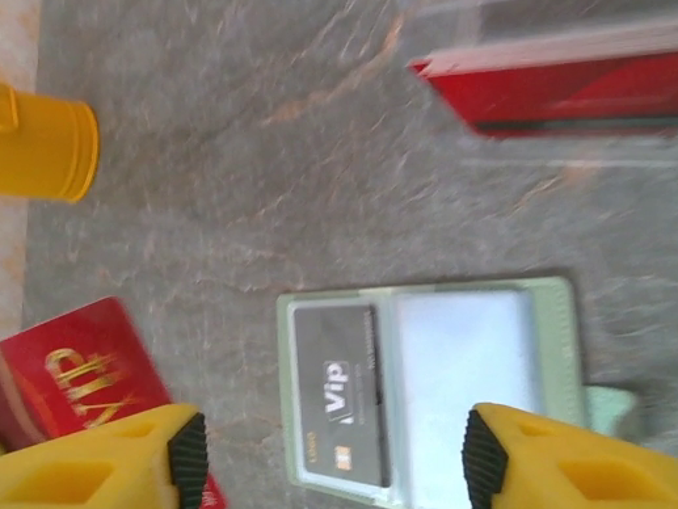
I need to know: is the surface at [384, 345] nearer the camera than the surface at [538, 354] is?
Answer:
No.
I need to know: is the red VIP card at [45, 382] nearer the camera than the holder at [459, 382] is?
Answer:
Yes.
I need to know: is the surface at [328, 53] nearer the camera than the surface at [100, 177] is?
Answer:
Yes.
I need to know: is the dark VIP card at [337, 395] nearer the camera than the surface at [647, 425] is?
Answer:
No.
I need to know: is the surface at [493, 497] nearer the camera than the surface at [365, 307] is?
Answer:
Yes.
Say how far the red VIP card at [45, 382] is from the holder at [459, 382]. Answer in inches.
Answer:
6.1
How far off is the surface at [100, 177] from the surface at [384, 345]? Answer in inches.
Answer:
12.4
